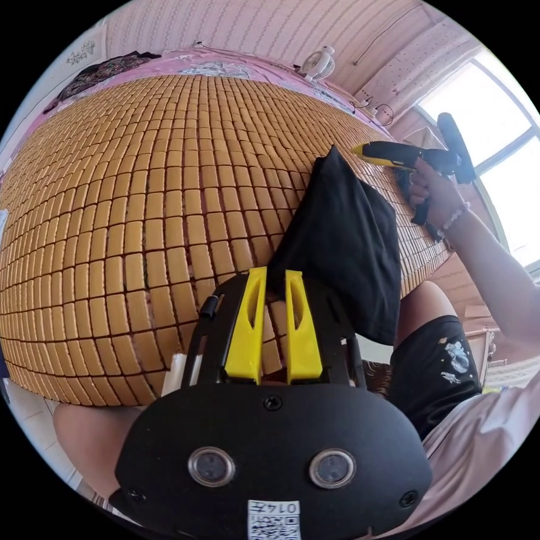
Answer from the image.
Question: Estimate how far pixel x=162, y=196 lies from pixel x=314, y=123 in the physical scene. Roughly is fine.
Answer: about 20 inches

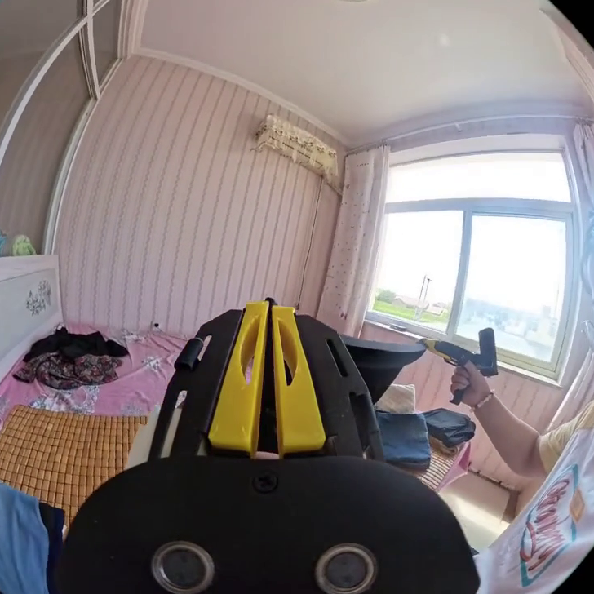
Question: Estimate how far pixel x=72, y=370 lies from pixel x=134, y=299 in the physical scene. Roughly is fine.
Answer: about 39 inches

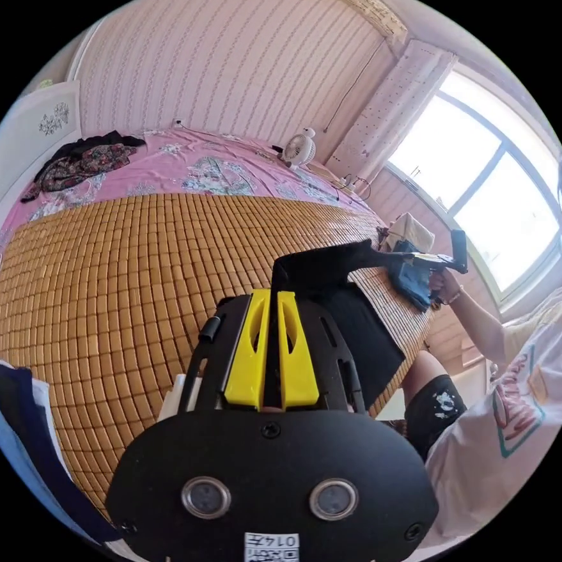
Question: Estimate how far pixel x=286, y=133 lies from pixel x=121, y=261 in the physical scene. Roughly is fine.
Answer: about 78 inches

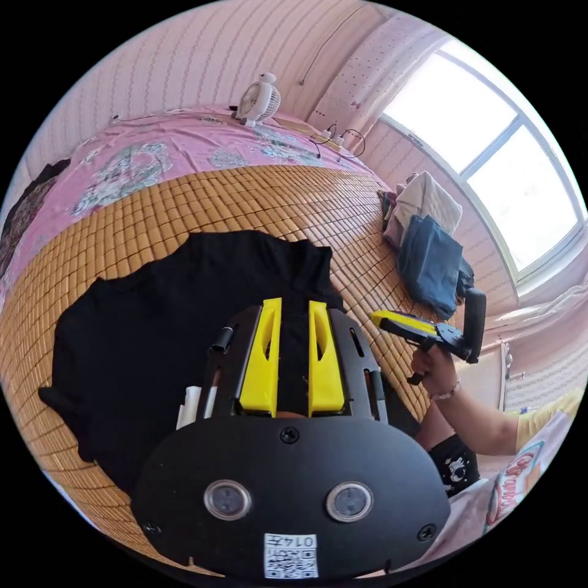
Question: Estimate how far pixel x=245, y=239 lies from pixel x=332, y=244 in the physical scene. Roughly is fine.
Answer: about 8 inches

